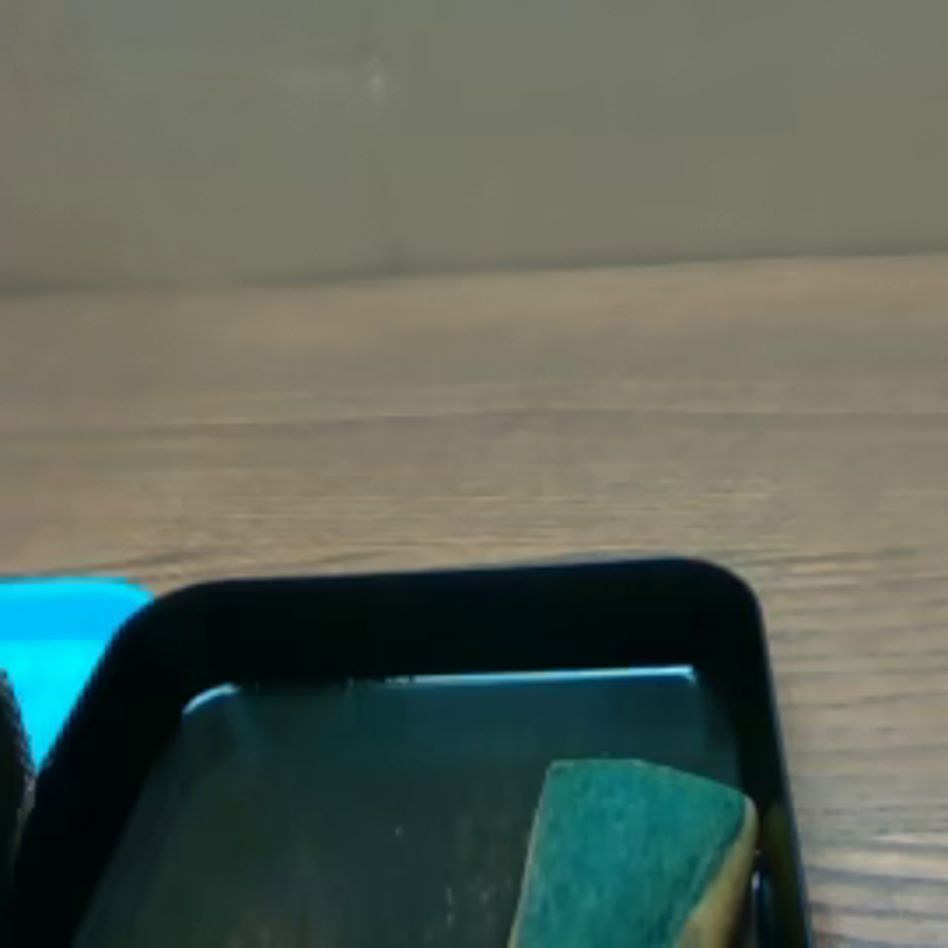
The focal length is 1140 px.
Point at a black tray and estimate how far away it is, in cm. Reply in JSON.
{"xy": [288, 785], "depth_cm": 32.1}
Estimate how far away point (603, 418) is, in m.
0.494
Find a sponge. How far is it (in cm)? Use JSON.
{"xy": [638, 848], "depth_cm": 25.9}
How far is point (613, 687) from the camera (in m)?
0.342
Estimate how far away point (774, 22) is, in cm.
56.9
